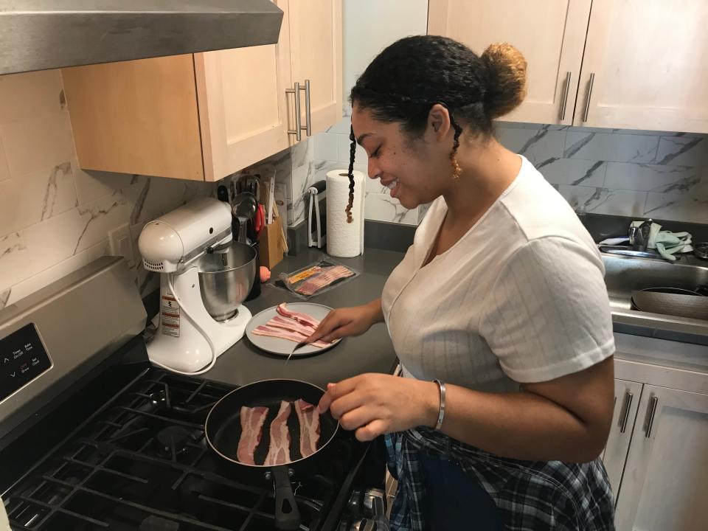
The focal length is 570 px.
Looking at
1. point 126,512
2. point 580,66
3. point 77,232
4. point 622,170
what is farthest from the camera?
point 622,170

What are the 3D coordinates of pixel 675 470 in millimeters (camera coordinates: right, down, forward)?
(990, 631, 1746)

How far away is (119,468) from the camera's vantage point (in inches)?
42.6

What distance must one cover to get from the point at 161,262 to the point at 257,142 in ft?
1.17

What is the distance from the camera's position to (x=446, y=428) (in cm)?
93

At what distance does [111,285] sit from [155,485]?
451 millimetres

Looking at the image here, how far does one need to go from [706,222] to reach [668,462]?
2.74ft

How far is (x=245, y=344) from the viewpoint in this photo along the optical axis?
1500 mm

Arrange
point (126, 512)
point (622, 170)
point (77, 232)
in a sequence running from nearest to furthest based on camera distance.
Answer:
point (126, 512) → point (77, 232) → point (622, 170)

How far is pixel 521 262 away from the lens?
33.7 inches

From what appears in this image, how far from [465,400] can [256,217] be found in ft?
3.50

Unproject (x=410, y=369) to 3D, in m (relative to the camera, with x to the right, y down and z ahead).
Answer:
(0.11, 0.20, 1.09)

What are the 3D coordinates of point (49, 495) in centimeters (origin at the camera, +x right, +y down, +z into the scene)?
(-54, 41, 101)

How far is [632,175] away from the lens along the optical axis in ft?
6.50

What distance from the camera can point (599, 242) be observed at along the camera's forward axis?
2045 millimetres

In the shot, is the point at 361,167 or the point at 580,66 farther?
the point at 361,167

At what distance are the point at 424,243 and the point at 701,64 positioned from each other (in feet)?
3.28

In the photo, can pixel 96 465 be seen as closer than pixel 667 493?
Yes

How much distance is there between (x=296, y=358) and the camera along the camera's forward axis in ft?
4.72

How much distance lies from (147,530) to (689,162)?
76.4 inches

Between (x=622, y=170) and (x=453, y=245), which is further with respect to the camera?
(x=622, y=170)

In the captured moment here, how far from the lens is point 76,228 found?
4.10 feet

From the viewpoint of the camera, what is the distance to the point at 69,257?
1247mm
